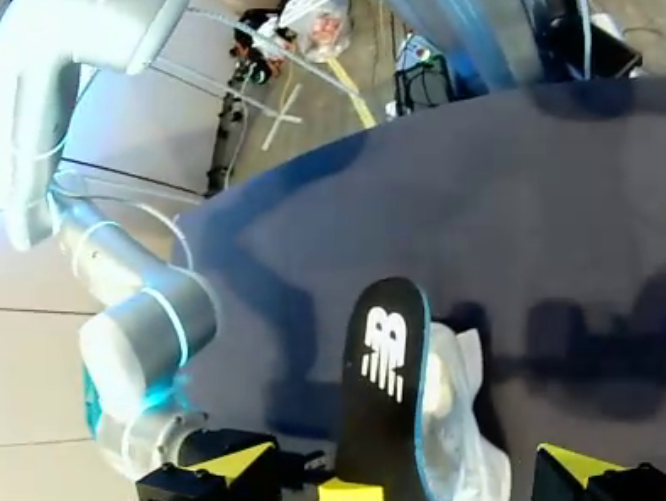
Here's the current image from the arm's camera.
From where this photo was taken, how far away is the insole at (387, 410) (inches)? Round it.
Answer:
~8 in
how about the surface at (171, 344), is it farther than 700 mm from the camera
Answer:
no
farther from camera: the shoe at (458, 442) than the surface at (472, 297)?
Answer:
no
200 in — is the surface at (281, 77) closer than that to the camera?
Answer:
yes
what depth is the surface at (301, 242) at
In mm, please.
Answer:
~638 mm
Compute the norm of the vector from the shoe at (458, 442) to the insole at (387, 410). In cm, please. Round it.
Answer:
~17 cm
